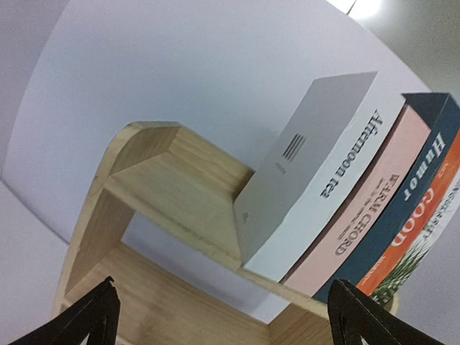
Prompt: Is the pink book @ column 371, row 194 situated farther than 10 centimetres from the tips of the gripper's fingers, straight-line? Answer yes or no.
Response: Yes

Prompt: Is the gripper on the left-hand side of the white book @ column 336, row 131? Answer yes or no.
Response: Yes

Prompt: With respect to the picture, does the pink book @ column 371, row 194 head down or up to reach the white book @ column 336, row 131?
Response: Up

Prompt: Does a 8 centimetres forward stroke of the gripper leave the fingertips short of the white book @ column 336, row 131? Answer yes or no.
Response: Yes

